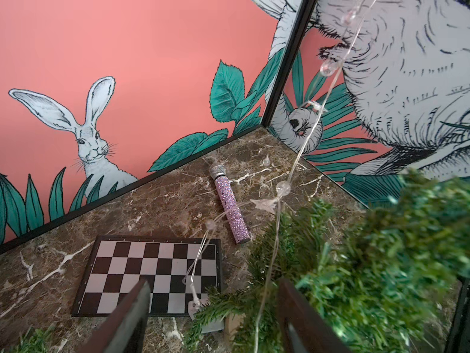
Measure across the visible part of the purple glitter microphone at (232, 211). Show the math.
Real size ≈ 22.6 cm
Edges: (215, 164), (244, 242)
Size in the image = sqrt((244 - 215)^2 + (242 - 164)^2) = 83 px
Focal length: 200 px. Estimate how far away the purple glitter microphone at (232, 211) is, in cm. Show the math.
Depth = focal length * real size / size in the image = 200 * 22.6 / 83 = 54.5 cm
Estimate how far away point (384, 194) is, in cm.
64.5
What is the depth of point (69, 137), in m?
0.424
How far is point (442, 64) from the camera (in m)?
0.454
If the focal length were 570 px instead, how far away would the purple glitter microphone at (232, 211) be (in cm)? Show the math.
Depth = focal length * real size / size in the image = 570 * 22.6 / 83 = 155.2 cm
